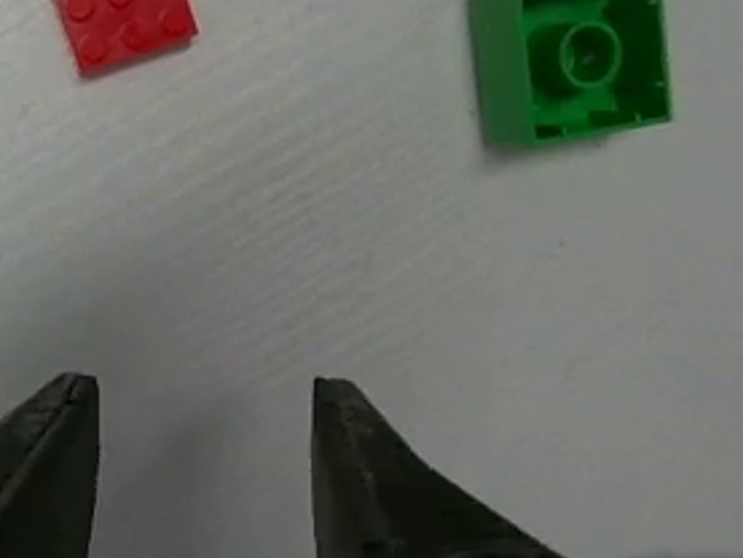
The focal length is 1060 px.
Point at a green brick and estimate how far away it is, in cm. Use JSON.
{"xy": [567, 46], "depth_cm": 21.3}
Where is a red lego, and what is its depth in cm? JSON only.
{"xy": [127, 14], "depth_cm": 19.8}
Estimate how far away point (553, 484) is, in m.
0.24
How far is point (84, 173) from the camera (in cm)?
20.9
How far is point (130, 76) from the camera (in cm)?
20.7
